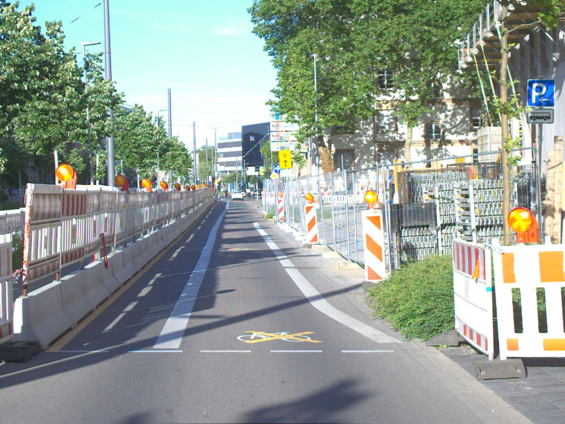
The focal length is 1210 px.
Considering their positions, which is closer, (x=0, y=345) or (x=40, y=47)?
(x=0, y=345)

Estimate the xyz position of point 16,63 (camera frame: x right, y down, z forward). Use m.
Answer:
(-5.72, -3.17, 25.93)

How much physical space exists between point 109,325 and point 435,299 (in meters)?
3.80

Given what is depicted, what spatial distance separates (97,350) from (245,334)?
204cm

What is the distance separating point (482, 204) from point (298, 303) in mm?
4671

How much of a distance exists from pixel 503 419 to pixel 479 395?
860 mm

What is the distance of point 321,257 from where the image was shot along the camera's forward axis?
94.4 ft

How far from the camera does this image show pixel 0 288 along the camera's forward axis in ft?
34.9

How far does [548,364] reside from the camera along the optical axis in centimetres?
1048

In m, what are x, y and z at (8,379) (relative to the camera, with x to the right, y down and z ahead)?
(-2.27, 1.38, 10.00)

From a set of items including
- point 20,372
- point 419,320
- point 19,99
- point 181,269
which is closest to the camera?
point 20,372

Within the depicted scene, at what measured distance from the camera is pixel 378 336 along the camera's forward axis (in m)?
13.2

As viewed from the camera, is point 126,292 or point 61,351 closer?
point 61,351

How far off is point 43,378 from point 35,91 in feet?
54.9

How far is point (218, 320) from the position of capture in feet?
48.5

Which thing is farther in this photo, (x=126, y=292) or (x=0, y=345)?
(x=126, y=292)

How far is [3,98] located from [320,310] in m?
12.0

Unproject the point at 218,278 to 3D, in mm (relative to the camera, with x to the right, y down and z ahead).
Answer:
(-1172, 1204, 22005)

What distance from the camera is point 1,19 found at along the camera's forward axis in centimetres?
2594

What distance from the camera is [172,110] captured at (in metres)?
74.0

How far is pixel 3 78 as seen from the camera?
85.0 feet

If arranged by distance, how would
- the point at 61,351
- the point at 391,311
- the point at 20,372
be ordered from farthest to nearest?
the point at 391,311, the point at 61,351, the point at 20,372

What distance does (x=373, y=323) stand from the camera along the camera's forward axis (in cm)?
1450
